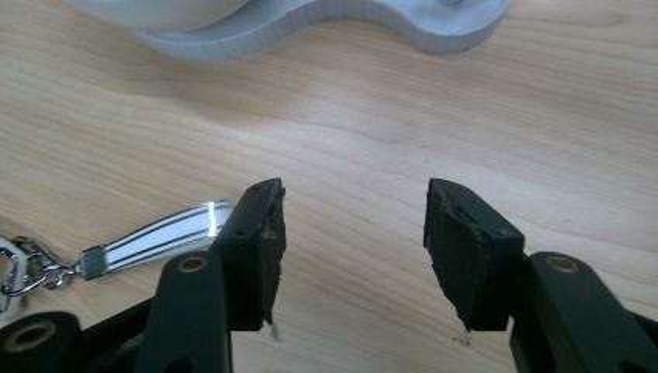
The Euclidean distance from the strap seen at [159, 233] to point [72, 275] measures 68 mm.
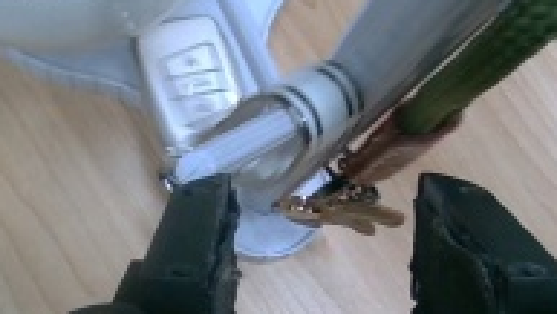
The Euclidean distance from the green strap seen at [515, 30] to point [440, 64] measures 25 mm.
